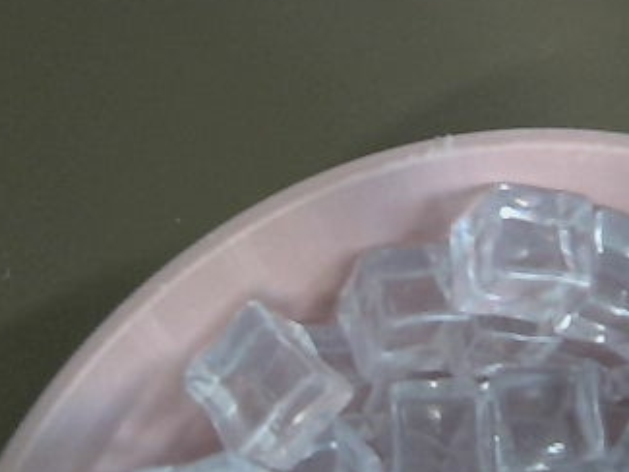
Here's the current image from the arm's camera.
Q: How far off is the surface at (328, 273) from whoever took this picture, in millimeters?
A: 189 mm
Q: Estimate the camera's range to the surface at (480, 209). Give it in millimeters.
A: 172 mm
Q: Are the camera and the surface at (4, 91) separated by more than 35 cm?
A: no
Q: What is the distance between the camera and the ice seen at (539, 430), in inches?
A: 7.3 in
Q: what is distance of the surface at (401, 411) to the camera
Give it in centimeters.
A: 18.8 cm
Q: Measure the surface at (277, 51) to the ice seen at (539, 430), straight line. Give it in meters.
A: 0.134 m
